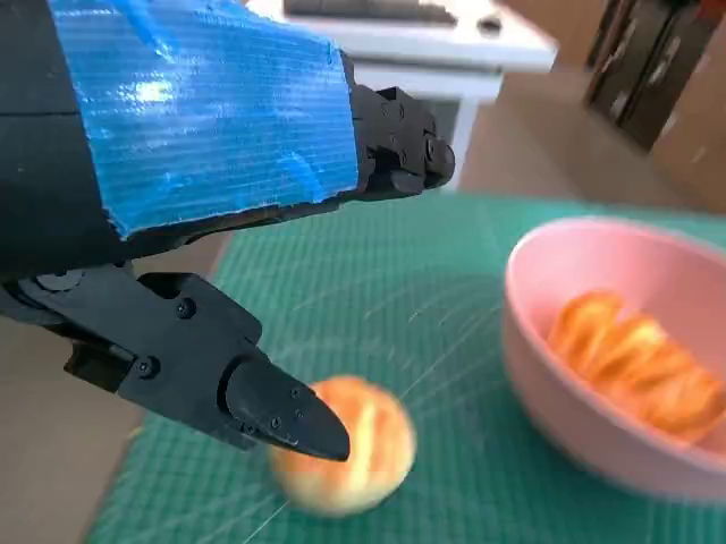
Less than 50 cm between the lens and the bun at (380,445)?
yes
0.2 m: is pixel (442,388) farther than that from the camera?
yes
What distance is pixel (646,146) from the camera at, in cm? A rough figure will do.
About 240 cm.
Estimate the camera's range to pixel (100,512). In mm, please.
It's 232 mm away.
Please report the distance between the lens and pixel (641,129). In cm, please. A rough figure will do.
Pixel (641,129) sits about 242 cm away.
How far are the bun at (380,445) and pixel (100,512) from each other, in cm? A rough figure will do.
The distance is about 15 cm.
